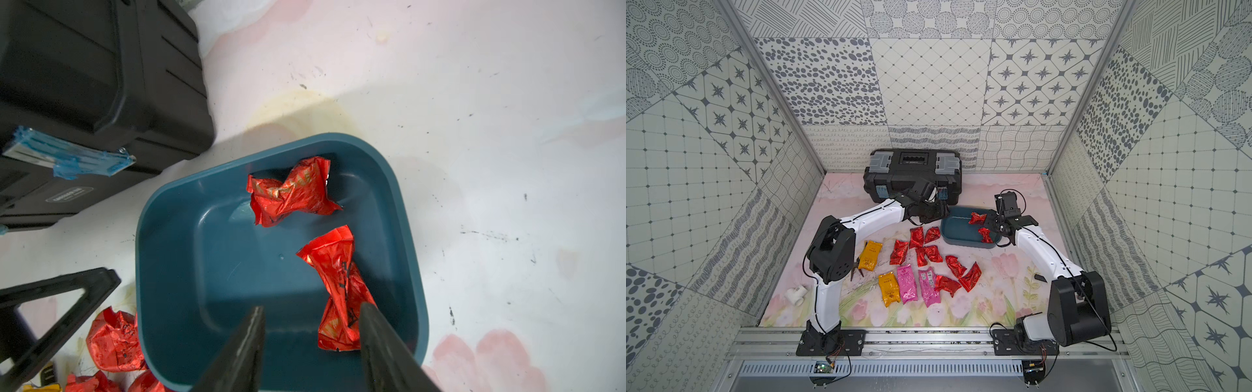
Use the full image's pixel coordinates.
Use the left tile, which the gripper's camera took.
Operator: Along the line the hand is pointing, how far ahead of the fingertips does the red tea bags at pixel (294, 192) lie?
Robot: About 3.7 in.
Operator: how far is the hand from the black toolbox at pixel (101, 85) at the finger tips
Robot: It's 8.1 in.
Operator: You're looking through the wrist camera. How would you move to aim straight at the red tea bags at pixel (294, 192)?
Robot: Roughly 0.5 in to the left and 0.4 in up.
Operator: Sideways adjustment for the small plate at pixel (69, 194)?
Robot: Should be 12.1 in to the left.
